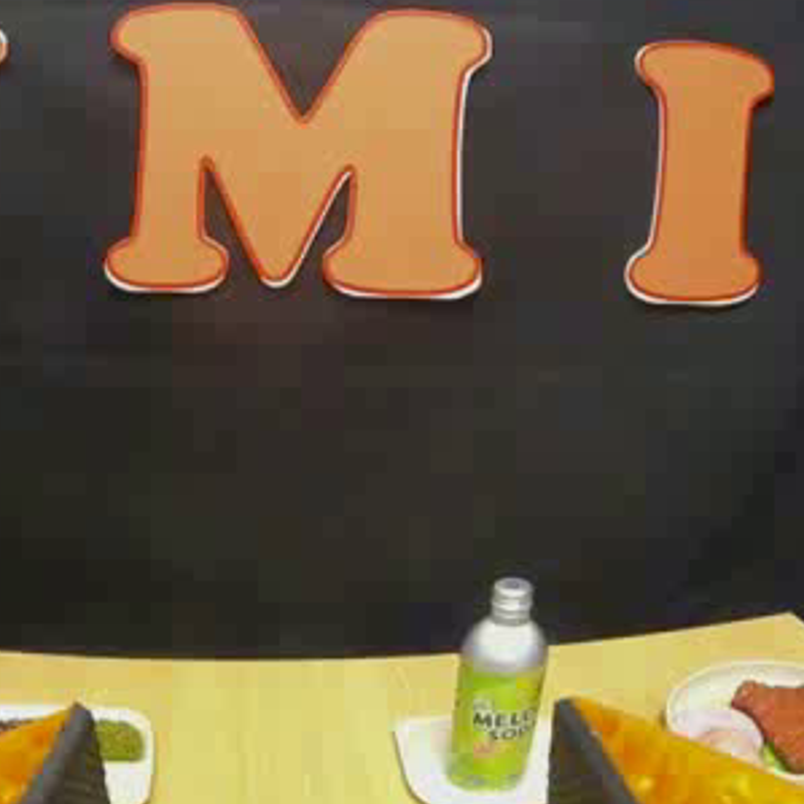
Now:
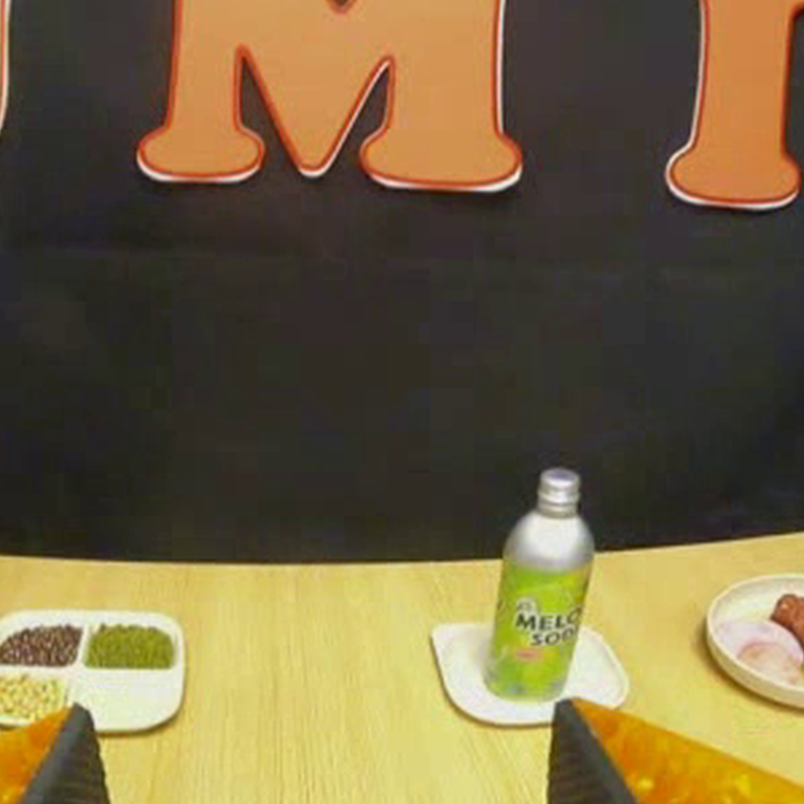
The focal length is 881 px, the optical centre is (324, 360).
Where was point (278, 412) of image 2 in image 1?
[244, 511]
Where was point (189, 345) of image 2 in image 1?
[157, 446]
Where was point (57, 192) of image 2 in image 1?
[27, 298]
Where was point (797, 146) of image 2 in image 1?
[756, 240]
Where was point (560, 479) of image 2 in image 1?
[513, 588]
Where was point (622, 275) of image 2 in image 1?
[581, 373]
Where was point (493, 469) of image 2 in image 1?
[453, 566]
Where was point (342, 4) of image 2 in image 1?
[304, 112]
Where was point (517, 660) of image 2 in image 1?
[475, 754]
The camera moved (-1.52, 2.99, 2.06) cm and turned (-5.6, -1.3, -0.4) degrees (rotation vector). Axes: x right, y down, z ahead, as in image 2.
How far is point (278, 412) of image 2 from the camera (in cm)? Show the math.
In image 1: (244, 511)
Lens distortion: too large to triangulate
Estimated depth ≈ 87.1 cm
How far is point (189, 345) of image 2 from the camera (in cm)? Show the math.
In image 1: (157, 446)
Lens distortion: too large to triangulate
Estimated depth ≈ 85.6 cm
